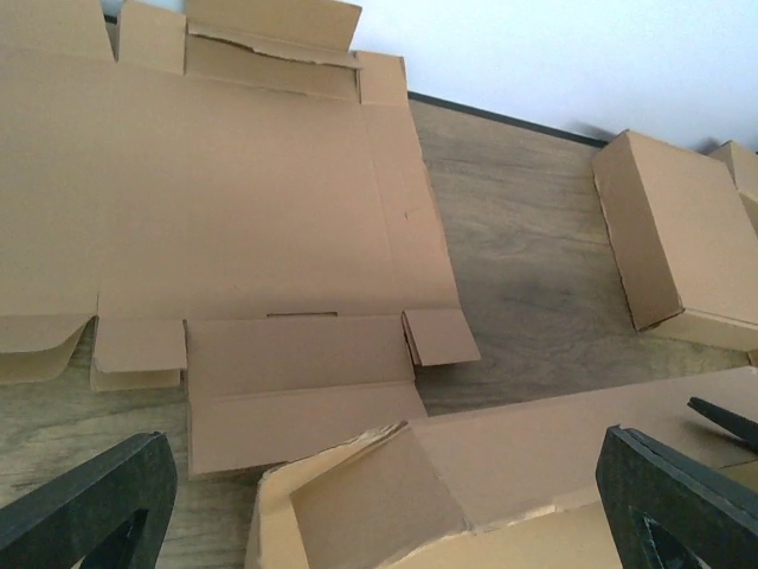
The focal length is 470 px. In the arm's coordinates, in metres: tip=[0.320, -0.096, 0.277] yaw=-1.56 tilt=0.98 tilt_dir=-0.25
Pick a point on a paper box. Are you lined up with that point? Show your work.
Paper box: at (219, 180)
Where the gripper would land if lowered vertically: (248, 516)
Gap right in the image ≈ -0.062 m
Gap up in the image ≈ 0.267 m
Image right, in the arm's axes = (cos(yaw), sin(yaw)) = (cos(-1.56), sin(-1.56)) = (0.011, -1.000)
Image up, in the arm's axes = (-sin(yaw), cos(yaw)) = (1.000, 0.011)
Move = gap right × image right + gap up × image up = -0.062 × (0.011, -1.000) + 0.267 × (1.000, 0.011) = (0.266, 0.065) m
Target = tip + move = (0.320, -0.096) + (0.266, 0.065) = (0.586, -0.031) m
Length of the move = √(0.266² + 0.065²) = 0.274 m
Lined up (within 0.02 m)? 0.274 ≥ 0.02, so no
